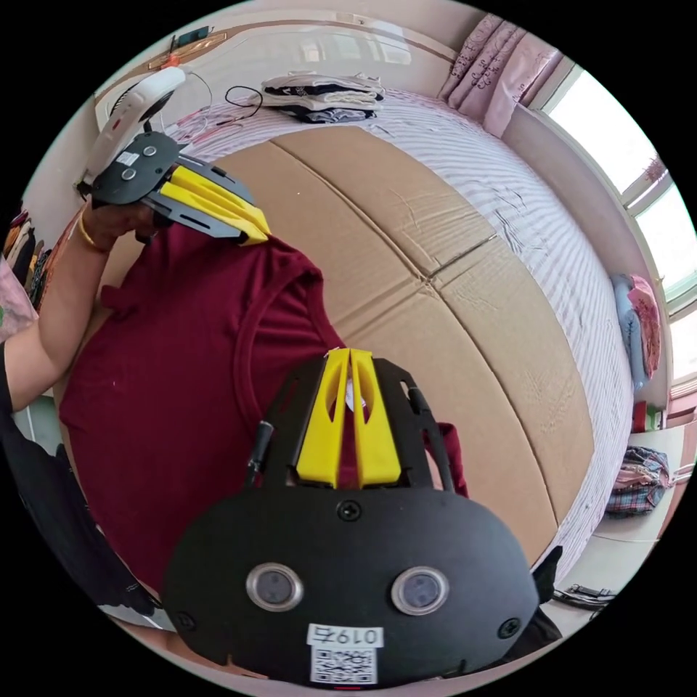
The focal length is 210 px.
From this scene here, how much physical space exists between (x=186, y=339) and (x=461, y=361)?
358 millimetres

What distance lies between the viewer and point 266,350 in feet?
0.71

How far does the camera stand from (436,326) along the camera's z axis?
26.5cm

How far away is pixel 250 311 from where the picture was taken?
221 millimetres

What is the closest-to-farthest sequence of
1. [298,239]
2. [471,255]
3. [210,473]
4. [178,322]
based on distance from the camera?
1. [210,473]
2. [178,322]
3. [298,239]
4. [471,255]

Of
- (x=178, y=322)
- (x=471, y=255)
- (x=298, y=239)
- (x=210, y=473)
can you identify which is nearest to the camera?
(x=210, y=473)

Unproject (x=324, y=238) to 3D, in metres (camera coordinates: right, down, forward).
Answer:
(-0.033, -0.165, 0.270)

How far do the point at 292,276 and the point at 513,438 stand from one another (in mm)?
406

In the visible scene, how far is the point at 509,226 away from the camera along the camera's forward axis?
410 mm

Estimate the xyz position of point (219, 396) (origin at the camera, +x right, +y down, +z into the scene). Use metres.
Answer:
(-0.140, 0.048, 0.196)

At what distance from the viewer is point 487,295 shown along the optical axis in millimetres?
294

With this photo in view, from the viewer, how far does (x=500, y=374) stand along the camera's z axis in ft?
0.87

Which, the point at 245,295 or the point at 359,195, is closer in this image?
the point at 245,295

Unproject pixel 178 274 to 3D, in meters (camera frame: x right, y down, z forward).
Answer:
(-0.237, -0.109, 0.216)

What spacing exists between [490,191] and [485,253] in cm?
40.5

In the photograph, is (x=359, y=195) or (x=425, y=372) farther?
(x=359, y=195)

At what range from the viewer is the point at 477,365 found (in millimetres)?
262

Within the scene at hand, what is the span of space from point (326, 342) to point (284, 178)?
1.099 ft

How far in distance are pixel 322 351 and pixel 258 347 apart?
73mm

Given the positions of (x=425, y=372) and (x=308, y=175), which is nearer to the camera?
(x=425, y=372)

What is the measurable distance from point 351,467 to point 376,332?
157 millimetres

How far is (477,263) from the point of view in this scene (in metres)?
0.31

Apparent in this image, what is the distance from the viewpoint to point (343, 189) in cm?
30.2
